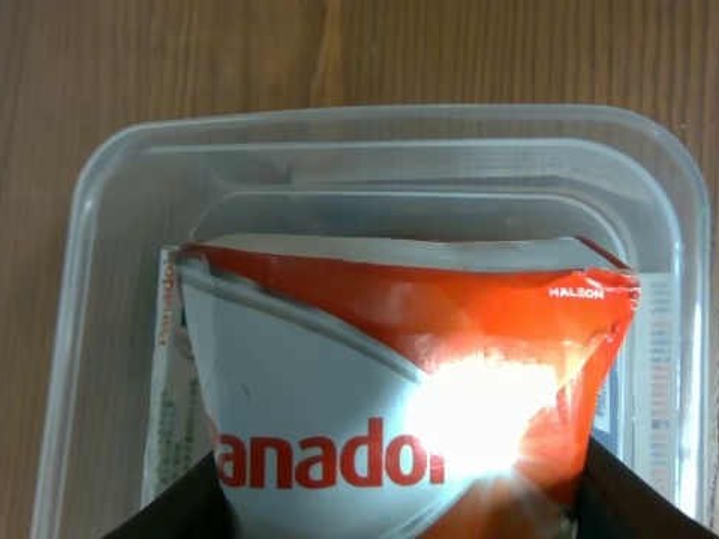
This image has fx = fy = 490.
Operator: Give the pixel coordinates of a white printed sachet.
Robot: <170, 397>
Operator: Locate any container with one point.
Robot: <391, 123>
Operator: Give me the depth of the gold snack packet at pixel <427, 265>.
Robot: Gold snack packet not found.
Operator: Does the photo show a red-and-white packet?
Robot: Yep.
